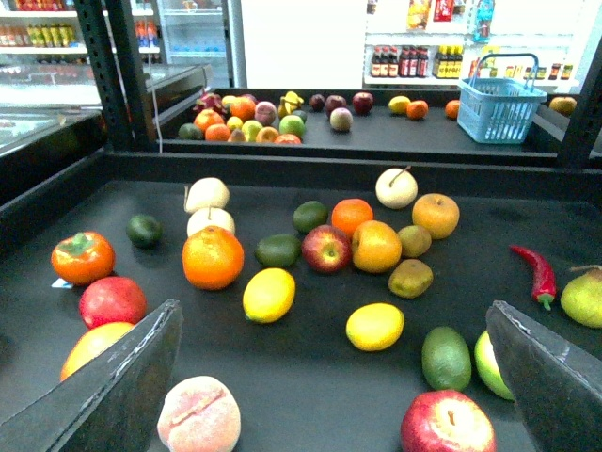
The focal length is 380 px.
* **object width the lemon at <270, 294> (m):** 0.081
* **greater camera distance (the avocado at <279, 249>, the peach at <198, 413>):** avocado
